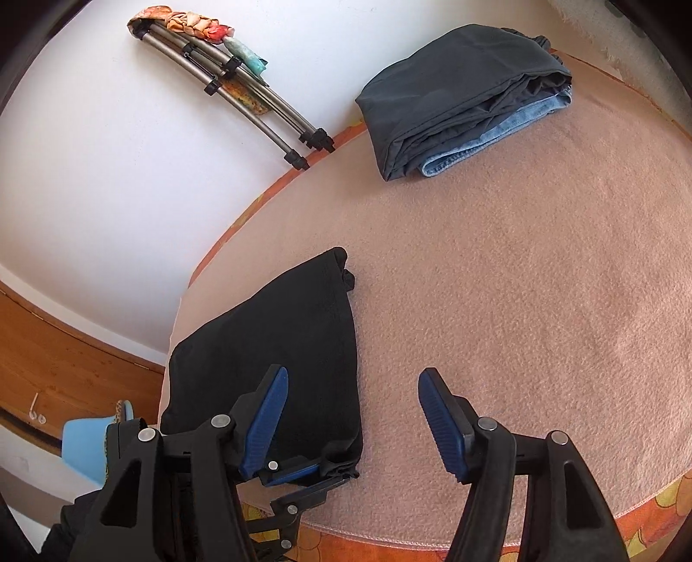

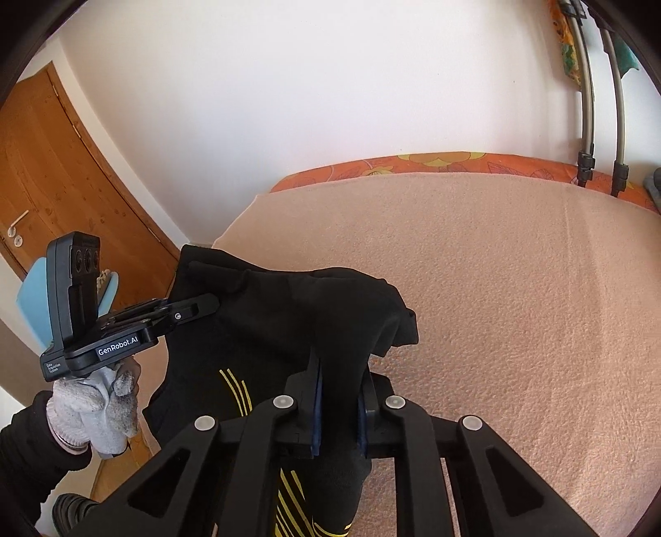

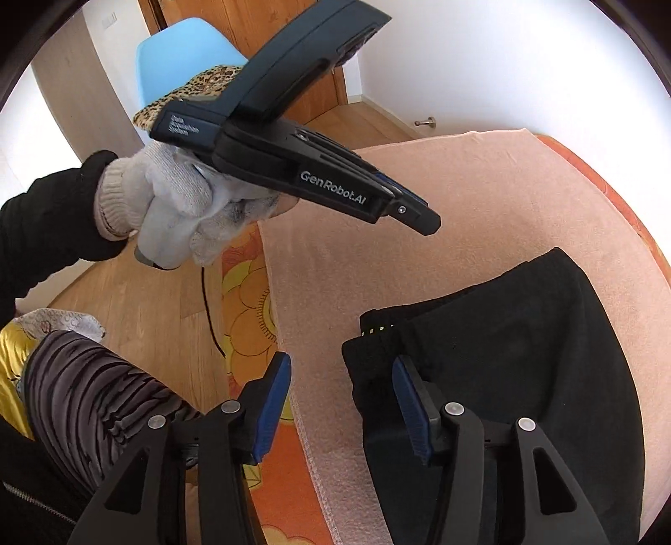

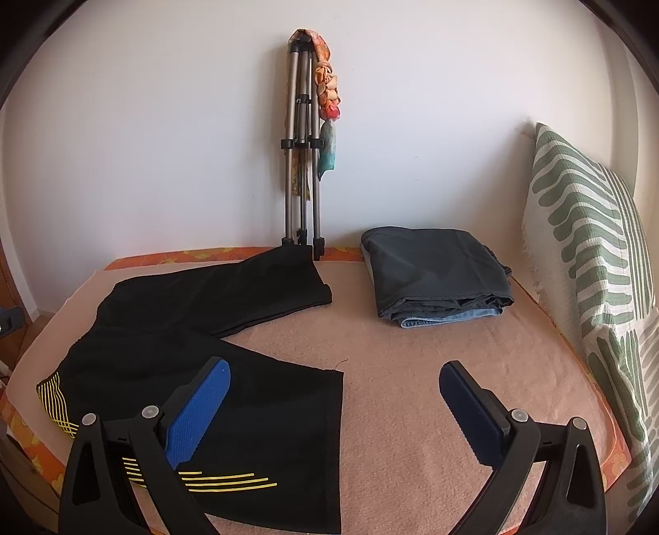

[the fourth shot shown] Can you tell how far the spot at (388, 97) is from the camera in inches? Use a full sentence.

The range from the camera to the spot at (388, 97) is 16.6 in.

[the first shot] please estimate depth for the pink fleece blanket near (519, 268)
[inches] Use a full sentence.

The camera depth at the pink fleece blanket near (519, 268) is 5.8 in.

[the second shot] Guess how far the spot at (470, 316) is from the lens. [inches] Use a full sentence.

In camera coordinates, the spot at (470, 316) has a depth of 7.1 in.

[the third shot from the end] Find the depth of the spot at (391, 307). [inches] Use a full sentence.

The camera depth at the spot at (391, 307) is 4.7 in.

